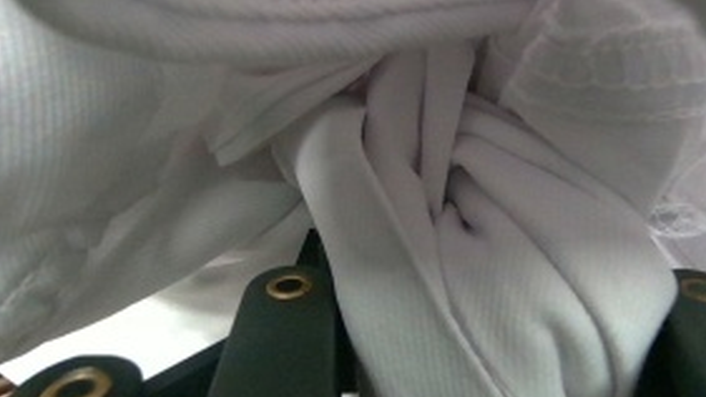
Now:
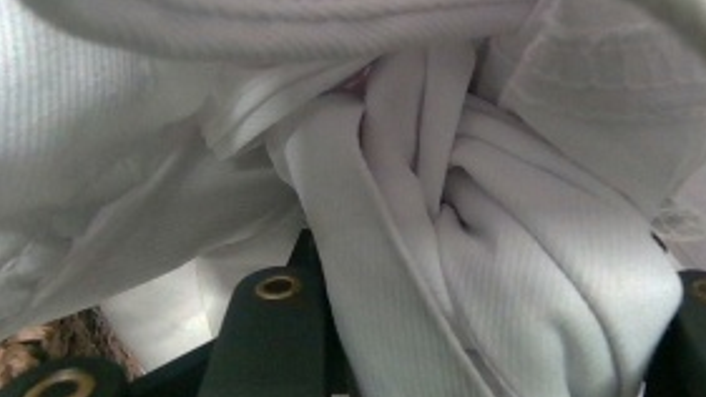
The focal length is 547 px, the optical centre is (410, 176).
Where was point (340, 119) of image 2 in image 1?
moved
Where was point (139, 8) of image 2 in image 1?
moved
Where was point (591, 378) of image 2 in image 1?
moved
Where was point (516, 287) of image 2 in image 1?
moved
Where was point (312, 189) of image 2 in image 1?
moved
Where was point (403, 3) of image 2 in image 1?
moved
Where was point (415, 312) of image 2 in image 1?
moved
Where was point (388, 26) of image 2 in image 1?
moved
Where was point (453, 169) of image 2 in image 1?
moved
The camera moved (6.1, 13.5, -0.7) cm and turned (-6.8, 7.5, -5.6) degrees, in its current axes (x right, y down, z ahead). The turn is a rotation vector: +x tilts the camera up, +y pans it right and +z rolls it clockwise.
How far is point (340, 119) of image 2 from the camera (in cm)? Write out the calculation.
Match in image 1: it moved, so can't triangulate
Depth ≈ 8.0 cm
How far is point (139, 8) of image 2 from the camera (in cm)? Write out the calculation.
Match in image 1: it moved, so can't triangulate
Depth ≈ 6.6 cm
